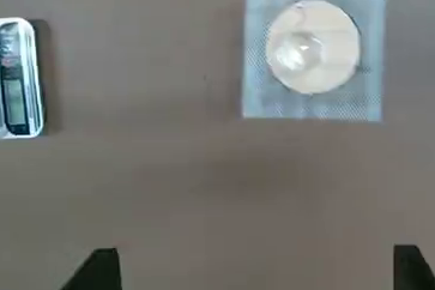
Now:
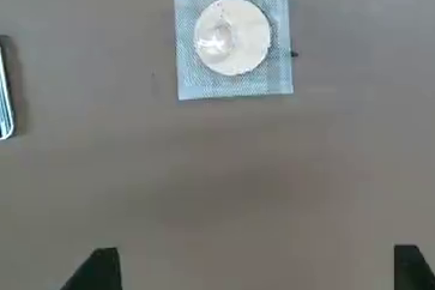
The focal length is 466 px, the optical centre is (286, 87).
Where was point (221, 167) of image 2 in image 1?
[273, 191]
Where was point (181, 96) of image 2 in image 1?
[245, 113]
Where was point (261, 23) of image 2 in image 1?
[350, 34]
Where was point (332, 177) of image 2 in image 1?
[402, 216]
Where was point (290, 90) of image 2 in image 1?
[377, 117]
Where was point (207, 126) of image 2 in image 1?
[262, 143]
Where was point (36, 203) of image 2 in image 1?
[61, 211]
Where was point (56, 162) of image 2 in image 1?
[87, 168]
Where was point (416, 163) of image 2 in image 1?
out of view
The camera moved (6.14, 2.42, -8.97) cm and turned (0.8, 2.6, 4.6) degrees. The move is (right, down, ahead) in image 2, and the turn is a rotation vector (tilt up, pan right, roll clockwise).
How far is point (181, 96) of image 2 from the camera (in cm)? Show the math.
Match in image 1: (245, 113)
Lens distortion: small
With the camera's turn undone = (245, 113) rotated by (-0.8, -2.6, -4.6) degrees = (226, 124)
Parallax in x = 226 − 181 = 45 px
Pixels from centre = 226 − 286 = -60 px
Depth = (focal length × move right − pixels from centre × move ahead) ÷ parallax = (466 × 6.14 − (-60) × (-8.97)) ÷ 45 = (2861.24 − 538.2) ÷ 45 = 2323.04 ÷ 45 = 51.6 cm
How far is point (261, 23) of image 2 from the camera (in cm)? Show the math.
Match in image 1: (350, 34)
Lens distortion: small
With the camera's turn undone = (350, 34) rotated by (-0.8, -2.6, -4.6) degrees = (324, 37)
Parallax in x = 324 − 261 = 63 px
Pixels from centre = 324 − 286 = 38 px
Depth = (focal length × move right − pixels from centre × move ahead) ÷ parallax = (466 × 6.14 − 38 × (-8.97)) ÷ 63 = (2861.24 − (-340.86)) ÷ 63 = 3202.1 ÷ 63 = 50.8 cm
